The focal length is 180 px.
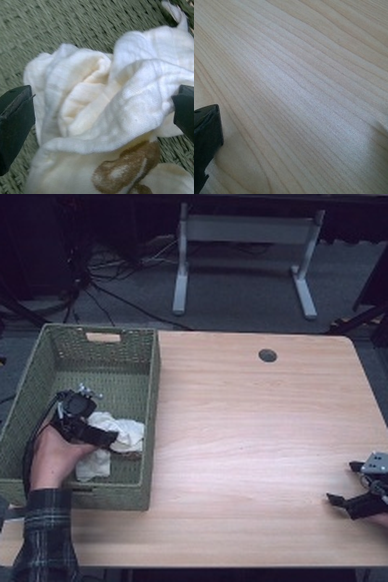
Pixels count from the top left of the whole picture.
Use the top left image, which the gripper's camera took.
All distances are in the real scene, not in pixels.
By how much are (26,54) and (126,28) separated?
0.09 metres

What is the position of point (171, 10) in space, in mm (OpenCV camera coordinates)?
(61, -71, 145)

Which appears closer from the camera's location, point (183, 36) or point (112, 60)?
point (112, 60)

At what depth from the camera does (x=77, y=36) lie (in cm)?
15.5

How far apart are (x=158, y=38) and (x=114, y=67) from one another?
0.05 metres

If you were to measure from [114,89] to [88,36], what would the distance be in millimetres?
77

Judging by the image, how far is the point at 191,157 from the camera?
144 millimetres

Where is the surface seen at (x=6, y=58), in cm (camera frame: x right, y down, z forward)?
(-7.8, -3.3, 14.7)

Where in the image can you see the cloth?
(114,109)

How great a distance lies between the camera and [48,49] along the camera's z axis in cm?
15.1

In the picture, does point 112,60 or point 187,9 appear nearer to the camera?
point 112,60

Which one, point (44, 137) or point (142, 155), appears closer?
point (142, 155)

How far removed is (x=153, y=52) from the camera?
13.4 cm

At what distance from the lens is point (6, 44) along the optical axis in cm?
15.0

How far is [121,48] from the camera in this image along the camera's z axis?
0.404 feet

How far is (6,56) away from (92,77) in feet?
0.28

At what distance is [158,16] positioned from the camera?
0.16m

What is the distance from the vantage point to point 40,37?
0.503 feet
